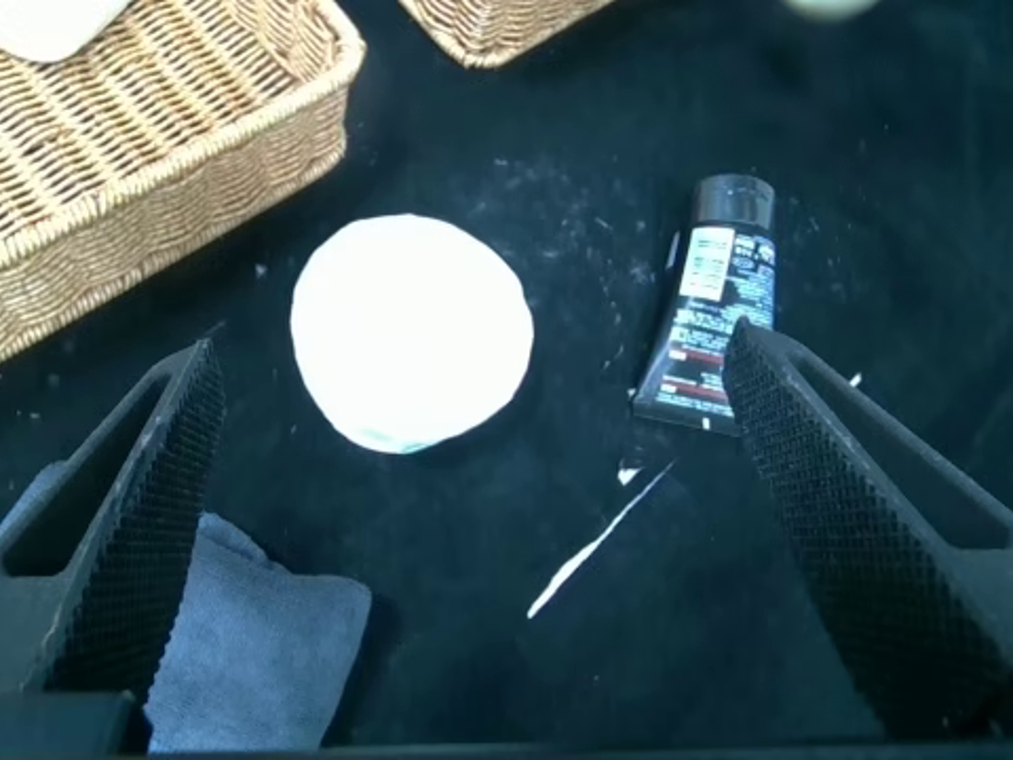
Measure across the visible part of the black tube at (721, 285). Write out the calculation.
Physical size ≈ 12.9 cm
Edge pixels: (687, 424), (749, 176)
Size in pixels = √((749 − 687)² + (424 − 176)²) = 256 px
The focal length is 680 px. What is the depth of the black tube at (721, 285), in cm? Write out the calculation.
Depth = focal length × physical size ÷ size in pixels = 680 × 12.9 ÷ 256 = 34.3 cm
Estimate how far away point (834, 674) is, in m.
0.307
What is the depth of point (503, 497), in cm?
31.1
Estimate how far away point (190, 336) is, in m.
0.308
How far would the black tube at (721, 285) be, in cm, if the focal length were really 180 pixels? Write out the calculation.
Depth = focal length × physical size ÷ size in pixels = 180 × 12.9 ÷ 256 = 9.1 cm
